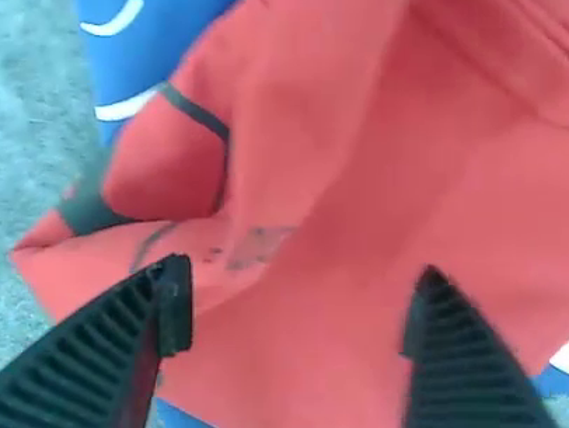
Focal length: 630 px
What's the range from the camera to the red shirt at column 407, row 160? About 178 mm.
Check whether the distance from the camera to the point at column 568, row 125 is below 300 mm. Yes.
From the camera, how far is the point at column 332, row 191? About 180 mm.
